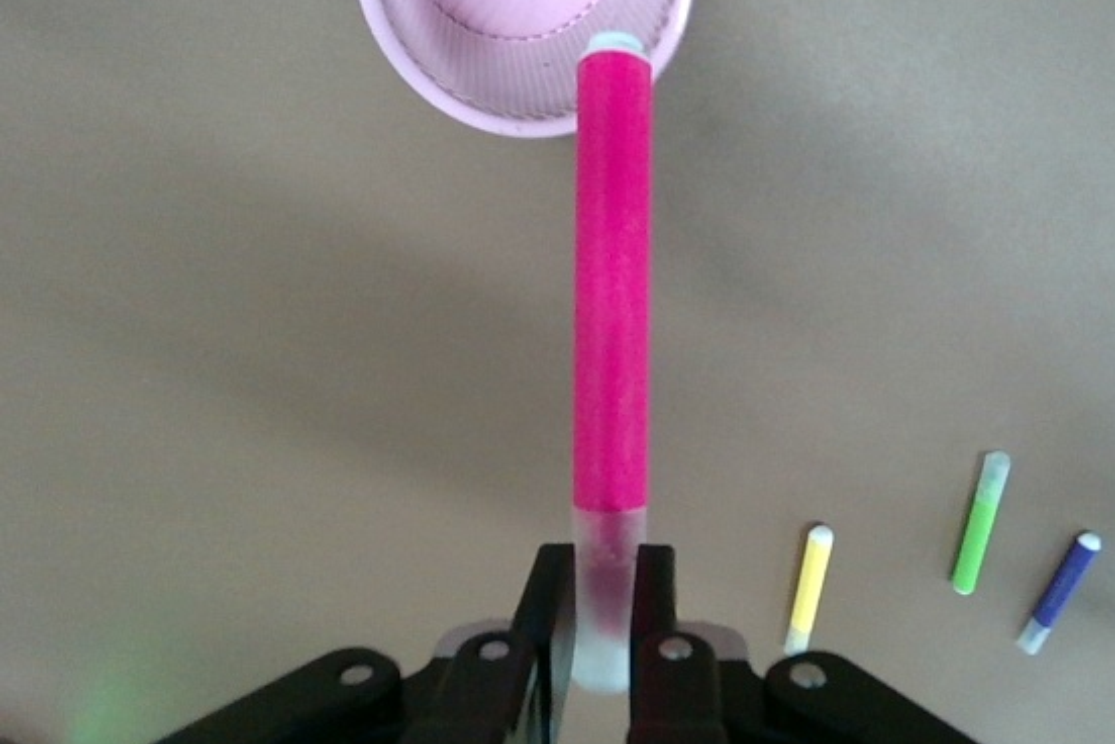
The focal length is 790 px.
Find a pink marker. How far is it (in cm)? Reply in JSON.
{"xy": [613, 144], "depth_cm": 14.7}
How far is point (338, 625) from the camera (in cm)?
46.7
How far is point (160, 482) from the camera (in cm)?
38.5
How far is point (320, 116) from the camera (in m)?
0.305
